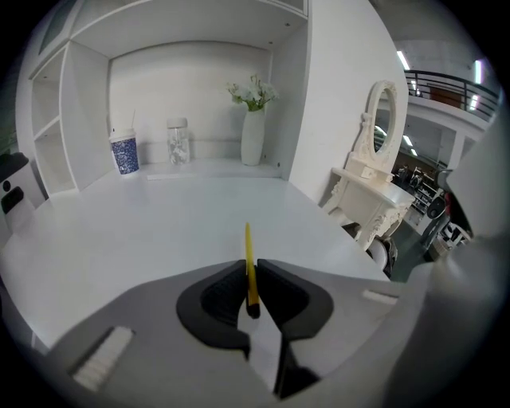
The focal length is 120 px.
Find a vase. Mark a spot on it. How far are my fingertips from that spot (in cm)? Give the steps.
Where the fingertips would meet: at (259, 256), depth ≈ 11.0 cm
Vase: at (252, 140), depth ≈ 36.7 cm
Forward = object depth − fingertip depth = 36.7 − 11.0 = 25.7 cm
Right of the fingertips ≈ -0.4 cm
Down from the fingertips ≈ -25.2 cm
Distance = √(forward² + right² + down²) = √(25.7² + (-0.4)² + (-25.2)²) = 36.0 cm
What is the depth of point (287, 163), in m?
0.342
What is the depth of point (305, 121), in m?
0.502
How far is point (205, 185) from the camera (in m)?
0.277
